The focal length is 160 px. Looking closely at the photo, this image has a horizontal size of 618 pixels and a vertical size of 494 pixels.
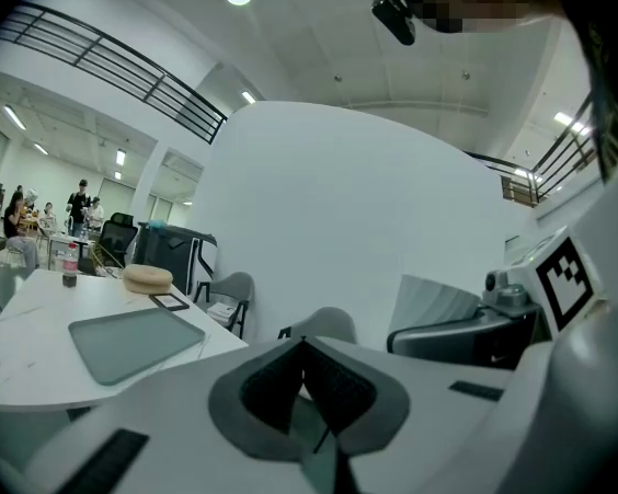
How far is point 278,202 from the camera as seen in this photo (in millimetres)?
1577

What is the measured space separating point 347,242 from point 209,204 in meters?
2.078

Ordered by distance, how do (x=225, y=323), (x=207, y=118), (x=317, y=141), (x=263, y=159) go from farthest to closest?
(x=207, y=118) > (x=263, y=159) > (x=317, y=141) > (x=225, y=323)

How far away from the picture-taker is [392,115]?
3356 millimetres

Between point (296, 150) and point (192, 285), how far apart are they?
1.754 m

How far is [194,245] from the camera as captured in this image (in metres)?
1.375

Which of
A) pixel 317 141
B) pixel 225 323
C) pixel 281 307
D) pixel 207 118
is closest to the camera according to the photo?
pixel 225 323

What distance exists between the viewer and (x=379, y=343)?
958mm

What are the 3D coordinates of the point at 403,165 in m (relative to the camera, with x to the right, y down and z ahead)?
(0.714, -0.614, 1.100)

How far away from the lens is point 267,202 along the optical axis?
64.85 inches

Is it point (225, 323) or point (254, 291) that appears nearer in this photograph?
point (225, 323)

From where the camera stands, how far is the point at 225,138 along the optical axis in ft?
8.245

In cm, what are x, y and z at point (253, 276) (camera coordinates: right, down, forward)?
(-53.2, 28.4, 152.3)

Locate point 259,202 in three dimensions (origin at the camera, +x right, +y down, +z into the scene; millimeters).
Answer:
(-530, -487, 1703)

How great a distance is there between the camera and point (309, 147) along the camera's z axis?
156.9cm

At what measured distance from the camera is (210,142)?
2.714 meters

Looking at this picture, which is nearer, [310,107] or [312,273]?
[312,273]

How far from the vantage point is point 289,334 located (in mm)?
983

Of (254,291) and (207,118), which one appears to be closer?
(254,291)

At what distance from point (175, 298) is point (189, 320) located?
0.184m

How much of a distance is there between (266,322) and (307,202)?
3.715ft

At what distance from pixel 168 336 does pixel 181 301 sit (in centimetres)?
26.6

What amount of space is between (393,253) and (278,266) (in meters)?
0.922
